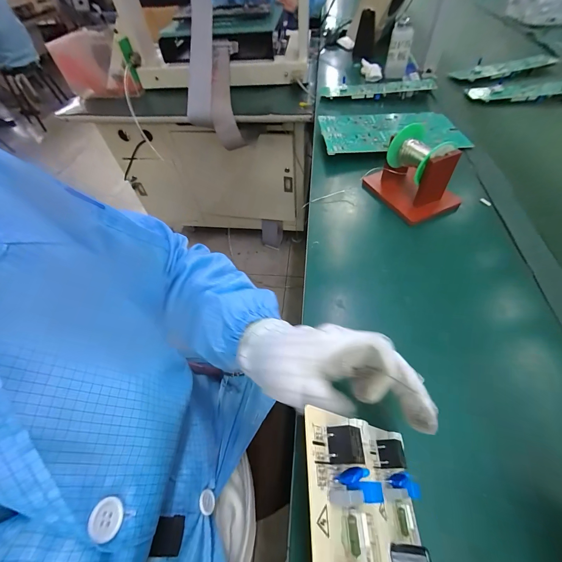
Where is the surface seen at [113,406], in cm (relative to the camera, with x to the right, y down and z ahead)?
(-10.7, 8.0, 16.9)

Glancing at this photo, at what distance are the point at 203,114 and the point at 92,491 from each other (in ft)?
3.421

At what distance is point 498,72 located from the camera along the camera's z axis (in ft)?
2.468

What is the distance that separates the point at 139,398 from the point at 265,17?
1.179 meters

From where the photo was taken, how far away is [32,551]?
134 mm

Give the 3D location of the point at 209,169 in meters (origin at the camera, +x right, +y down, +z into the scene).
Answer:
(-0.309, -0.483, 1.149)

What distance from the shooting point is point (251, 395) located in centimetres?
41.6

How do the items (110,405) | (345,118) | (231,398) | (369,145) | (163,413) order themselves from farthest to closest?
(345,118), (369,145), (231,398), (163,413), (110,405)

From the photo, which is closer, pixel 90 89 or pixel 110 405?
pixel 110 405

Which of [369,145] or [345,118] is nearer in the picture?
[369,145]

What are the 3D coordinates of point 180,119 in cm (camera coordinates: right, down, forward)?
(-33.3, -53.7, 88.3)

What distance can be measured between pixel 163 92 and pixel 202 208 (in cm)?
47.9

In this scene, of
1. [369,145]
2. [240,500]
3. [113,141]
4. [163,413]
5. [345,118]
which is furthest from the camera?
[113,141]

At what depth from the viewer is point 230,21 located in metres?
0.954

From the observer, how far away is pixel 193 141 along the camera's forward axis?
3.440ft

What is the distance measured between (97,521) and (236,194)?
121.4 cm

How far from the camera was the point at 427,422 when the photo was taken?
0.172 m

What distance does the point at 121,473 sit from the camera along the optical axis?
0.537 feet

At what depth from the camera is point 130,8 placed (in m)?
0.906

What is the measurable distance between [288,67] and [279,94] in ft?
0.260

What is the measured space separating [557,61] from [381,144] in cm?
68.8

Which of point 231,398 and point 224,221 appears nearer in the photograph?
point 231,398

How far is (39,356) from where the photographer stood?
15.0cm
